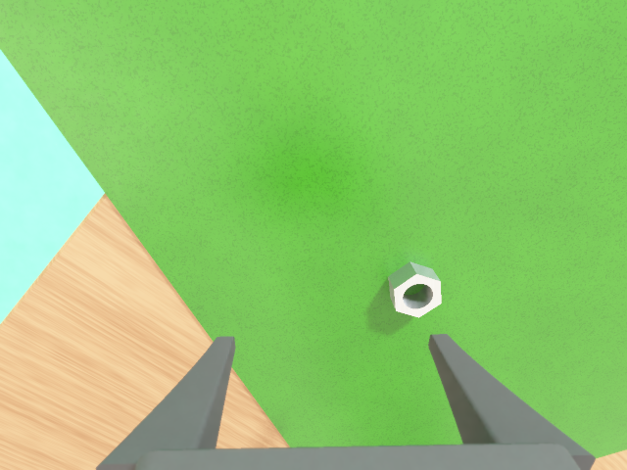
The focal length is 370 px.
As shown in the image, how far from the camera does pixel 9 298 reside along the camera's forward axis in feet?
3.13

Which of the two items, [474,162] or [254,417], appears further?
[254,417]

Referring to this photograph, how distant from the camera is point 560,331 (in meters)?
0.24

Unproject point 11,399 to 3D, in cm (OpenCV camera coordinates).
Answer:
(-19.9, 10.8, 24.3)

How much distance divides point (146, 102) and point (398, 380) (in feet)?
0.73

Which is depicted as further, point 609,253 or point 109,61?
point 609,253

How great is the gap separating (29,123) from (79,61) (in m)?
0.81

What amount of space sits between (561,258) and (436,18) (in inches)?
5.93

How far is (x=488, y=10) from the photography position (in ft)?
0.52

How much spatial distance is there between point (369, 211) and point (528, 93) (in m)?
0.09

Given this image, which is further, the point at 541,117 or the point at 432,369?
the point at 432,369

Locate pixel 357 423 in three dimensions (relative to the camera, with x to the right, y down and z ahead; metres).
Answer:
(0.031, 0.136, 0.267)

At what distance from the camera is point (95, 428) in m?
0.26

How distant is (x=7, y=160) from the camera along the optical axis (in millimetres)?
805

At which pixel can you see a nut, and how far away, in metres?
(418, 299), 0.215 metres

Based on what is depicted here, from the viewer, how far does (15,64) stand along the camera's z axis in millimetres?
158

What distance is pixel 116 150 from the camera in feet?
0.57

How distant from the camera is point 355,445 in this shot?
0.28m
